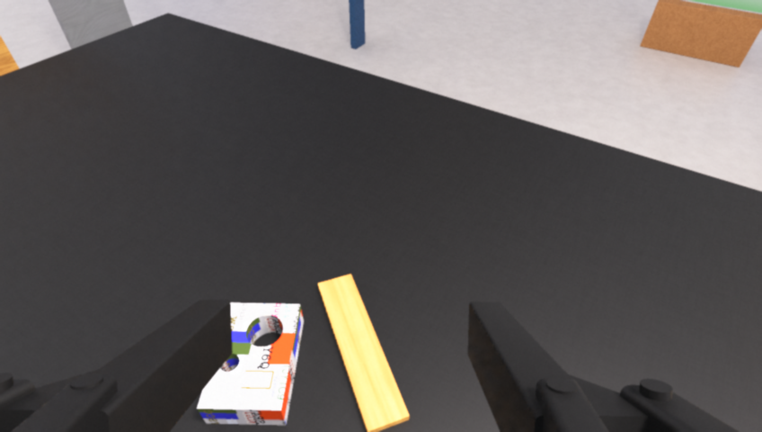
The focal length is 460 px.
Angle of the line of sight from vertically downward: 46 degrees
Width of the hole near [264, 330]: 2.9cm
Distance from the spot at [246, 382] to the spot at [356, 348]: 8.6cm
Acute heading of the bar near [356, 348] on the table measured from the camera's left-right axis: 70 degrees
